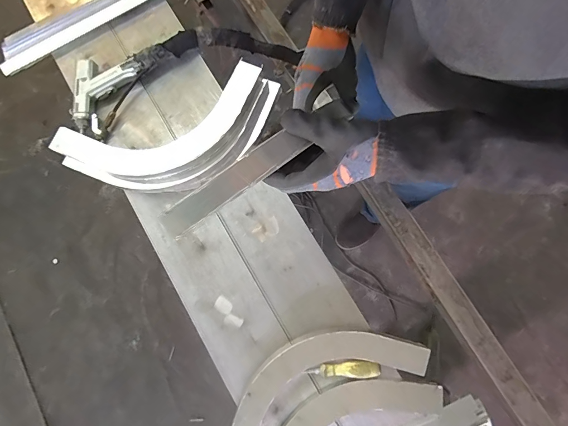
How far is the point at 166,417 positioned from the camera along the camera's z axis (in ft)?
4.102

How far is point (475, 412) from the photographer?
65.0 centimetres

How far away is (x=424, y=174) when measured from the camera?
1.190 feet

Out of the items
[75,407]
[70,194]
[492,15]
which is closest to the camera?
[492,15]

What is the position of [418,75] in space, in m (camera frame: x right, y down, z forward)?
(0.177, -0.181, 0.453)

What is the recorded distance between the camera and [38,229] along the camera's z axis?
137.4 cm

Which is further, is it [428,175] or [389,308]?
[389,308]

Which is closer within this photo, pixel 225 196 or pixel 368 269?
pixel 225 196

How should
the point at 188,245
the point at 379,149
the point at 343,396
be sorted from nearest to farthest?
the point at 379,149
the point at 343,396
the point at 188,245

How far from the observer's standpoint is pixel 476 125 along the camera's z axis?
0.350 meters

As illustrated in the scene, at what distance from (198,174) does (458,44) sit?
50.2cm

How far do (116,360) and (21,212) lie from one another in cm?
70.0

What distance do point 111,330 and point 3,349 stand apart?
410 mm

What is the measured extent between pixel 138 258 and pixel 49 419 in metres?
0.636

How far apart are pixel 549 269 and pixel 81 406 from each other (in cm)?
181.1

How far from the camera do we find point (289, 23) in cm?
149.8

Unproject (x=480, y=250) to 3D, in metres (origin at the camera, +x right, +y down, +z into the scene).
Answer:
(0.755, 0.145, 1.332)

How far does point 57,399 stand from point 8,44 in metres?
1.181

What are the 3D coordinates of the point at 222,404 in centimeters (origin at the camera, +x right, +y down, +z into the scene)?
(-22.6, 70.1, 127.7)

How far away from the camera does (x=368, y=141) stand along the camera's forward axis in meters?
0.359

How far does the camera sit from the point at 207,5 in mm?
1265

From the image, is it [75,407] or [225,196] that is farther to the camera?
[75,407]

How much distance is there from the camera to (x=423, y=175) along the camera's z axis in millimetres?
363
